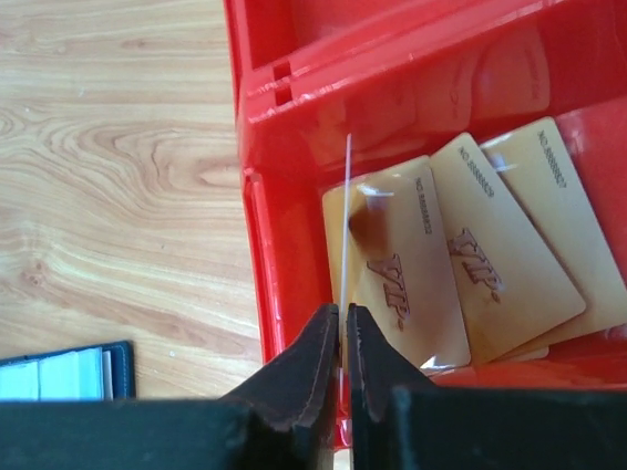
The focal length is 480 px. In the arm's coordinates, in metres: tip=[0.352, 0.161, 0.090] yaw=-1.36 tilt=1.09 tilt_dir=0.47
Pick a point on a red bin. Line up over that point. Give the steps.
Red bin: pixel (259, 221)
Where the gripper would land: (405, 325)
Error right in the picture ~ -0.047 m
Error up in the picture ~ 0.044 m
Picture right, in the arm's axes = (cos(yaw), sin(yaw)) = (cos(-1.36), sin(-1.36)) = (0.209, -0.978)
Picture up, in the arm's axes = (-sin(yaw), cos(yaw)) = (0.978, 0.209)
Move = error right * picture right + error up * picture up = -0.047 * (0.209, -0.978) + 0.044 * (0.978, 0.209) = (0.033, 0.055) m
Target = tip + move = (0.352, 0.161) + (0.033, 0.055) = (0.385, 0.216) m
Length of the move = sqrt(0.033**2 + 0.055**2) = 0.064 m
Lined up to begin with (within 0.02 m)? 0.064 >= 0.02, so no
